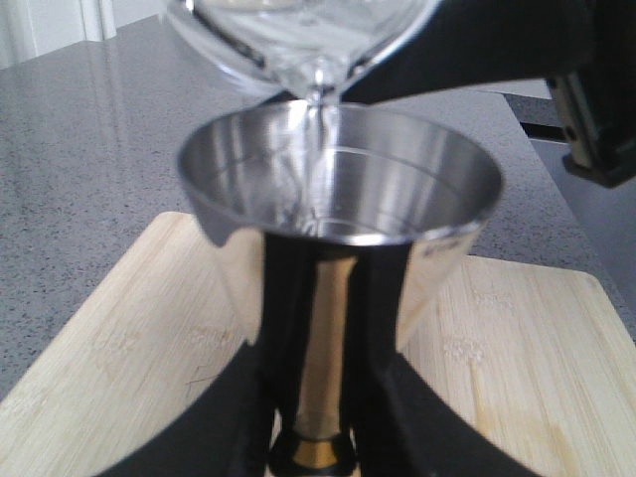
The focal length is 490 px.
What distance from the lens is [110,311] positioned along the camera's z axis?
0.24 metres

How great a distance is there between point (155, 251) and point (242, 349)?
0.20 metres

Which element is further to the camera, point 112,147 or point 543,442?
point 112,147

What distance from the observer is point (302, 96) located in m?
0.09

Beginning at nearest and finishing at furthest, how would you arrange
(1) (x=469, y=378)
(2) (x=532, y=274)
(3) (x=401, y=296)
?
(3) (x=401, y=296) < (1) (x=469, y=378) < (2) (x=532, y=274)

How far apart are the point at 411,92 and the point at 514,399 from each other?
0.554 feet

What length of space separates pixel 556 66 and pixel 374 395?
0.230ft

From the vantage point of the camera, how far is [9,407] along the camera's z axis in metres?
0.19

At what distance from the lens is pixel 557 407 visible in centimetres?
21.3

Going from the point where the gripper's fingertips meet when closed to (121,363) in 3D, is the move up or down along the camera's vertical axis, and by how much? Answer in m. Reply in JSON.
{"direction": "down", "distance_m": 0.029}

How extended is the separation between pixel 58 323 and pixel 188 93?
0.39 metres

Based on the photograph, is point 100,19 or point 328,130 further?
point 100,19

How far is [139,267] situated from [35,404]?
90 millimetres

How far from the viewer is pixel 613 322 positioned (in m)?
0.27

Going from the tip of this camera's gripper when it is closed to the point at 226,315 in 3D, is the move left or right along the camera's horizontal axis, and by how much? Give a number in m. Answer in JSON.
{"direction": "left", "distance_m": 0.046}

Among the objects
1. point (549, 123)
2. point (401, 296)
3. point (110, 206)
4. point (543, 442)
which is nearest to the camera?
point (401, 296)

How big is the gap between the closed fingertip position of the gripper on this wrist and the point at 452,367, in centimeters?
13.2

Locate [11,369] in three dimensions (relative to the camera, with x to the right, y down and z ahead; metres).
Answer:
(-0.141, 0.069, 0.227)

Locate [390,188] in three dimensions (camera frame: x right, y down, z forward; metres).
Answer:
(0.013, -0.006, 0.091)

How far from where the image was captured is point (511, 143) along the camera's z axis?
0.54 meters

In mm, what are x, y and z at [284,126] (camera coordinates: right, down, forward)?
(-6, -17, 90)

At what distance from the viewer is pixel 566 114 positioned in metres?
0.12

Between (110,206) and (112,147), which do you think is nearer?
(110,206)

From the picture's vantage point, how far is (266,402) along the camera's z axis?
0.09 meters

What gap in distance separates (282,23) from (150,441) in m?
0.07

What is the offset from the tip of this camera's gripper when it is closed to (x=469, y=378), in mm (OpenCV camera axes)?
(69, 39, 107)

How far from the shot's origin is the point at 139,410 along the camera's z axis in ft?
0.64
